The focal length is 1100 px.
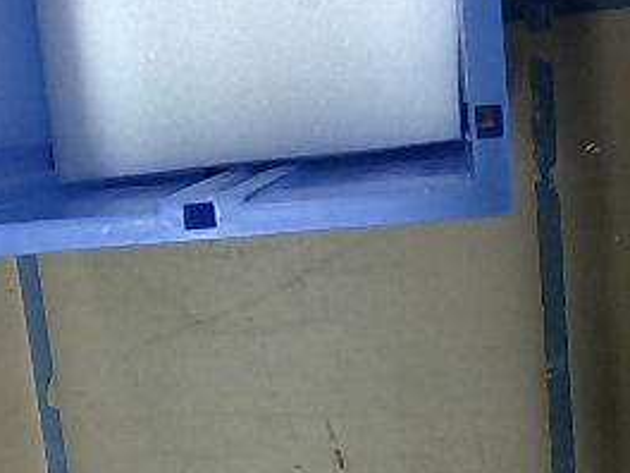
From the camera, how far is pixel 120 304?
0.519 m

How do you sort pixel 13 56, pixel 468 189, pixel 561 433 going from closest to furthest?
1. pixel 468 189
2. pixel 13 56
3. pixel 561 433

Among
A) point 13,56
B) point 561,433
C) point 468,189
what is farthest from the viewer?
point 561,433

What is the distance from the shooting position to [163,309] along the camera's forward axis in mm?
516

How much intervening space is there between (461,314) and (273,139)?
117 millimetres

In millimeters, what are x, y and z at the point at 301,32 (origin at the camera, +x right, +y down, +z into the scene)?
(-5, -83, 460)

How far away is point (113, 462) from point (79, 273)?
9.4cm

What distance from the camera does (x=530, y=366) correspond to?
496mm

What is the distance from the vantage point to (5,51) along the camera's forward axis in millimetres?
441

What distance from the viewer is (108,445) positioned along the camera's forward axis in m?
0.529

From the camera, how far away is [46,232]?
1.226 ft

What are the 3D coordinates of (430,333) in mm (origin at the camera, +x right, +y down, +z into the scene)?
(53, 44, 500)

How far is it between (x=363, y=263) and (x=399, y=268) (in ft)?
0.053

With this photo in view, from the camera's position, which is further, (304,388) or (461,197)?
(304,388)

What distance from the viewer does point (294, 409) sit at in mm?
514

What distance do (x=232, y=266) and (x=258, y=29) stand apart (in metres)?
0.110

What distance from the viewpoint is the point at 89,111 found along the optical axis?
47.4 centimetres

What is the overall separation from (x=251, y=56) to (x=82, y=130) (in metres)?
0.079

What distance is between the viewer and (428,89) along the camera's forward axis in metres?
0.456

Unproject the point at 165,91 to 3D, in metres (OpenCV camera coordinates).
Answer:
(-0.063, -0.060, 0.469)

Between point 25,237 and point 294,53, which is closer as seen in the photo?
point 25,237

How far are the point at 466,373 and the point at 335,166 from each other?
0.376ft

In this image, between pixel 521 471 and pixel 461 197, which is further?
pixel 521 471
